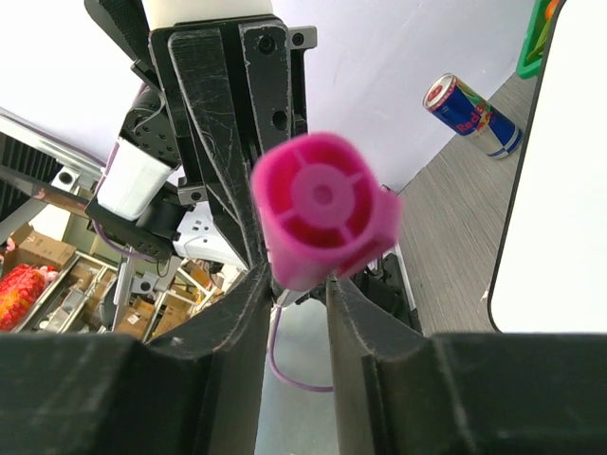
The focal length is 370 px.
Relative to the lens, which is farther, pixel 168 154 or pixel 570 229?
pixel 168 154

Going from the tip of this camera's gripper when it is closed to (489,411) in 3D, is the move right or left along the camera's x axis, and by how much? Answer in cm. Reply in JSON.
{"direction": "right", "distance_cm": 1.8}

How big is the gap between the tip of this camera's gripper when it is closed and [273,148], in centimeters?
5.9

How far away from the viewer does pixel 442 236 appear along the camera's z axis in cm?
54.0

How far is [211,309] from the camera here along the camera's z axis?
0.09 meters

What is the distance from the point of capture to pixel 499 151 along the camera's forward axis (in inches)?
19.48

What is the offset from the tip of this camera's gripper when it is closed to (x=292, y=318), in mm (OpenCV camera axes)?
(-27, 199, 729)

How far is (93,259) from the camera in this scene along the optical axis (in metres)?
3.93

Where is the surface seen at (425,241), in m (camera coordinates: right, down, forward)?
(0.186, 0.022, 0.572)

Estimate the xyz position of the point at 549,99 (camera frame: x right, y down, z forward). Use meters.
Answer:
(0.187, -0.098, 0.281)

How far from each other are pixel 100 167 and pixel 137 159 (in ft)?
1.52

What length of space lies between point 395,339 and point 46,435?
0.198 ft

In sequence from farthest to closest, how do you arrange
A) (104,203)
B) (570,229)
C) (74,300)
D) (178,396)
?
(74,300)
(104,203)
(570,229)
(178,396)

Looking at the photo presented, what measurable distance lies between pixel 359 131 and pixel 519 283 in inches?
18.12

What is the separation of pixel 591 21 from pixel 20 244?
15.207 feet

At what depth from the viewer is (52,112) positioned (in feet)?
2.26

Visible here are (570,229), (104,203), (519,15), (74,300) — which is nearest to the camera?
(570,229)

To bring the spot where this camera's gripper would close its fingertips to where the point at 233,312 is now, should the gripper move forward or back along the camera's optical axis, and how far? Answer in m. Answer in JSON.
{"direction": "back", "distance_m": 0.058}

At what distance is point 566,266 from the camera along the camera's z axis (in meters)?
0.27

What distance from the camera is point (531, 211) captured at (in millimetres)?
305

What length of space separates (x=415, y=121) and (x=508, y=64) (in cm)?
17.3

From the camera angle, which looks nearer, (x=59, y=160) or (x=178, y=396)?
(x=178, y=396)

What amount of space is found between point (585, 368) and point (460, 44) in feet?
2.29

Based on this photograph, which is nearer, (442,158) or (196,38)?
(196,38)

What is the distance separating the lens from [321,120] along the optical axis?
0.71 m

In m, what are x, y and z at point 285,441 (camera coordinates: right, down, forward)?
(-0.033, 0.375, 0.645)

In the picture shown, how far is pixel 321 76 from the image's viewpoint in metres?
0.66
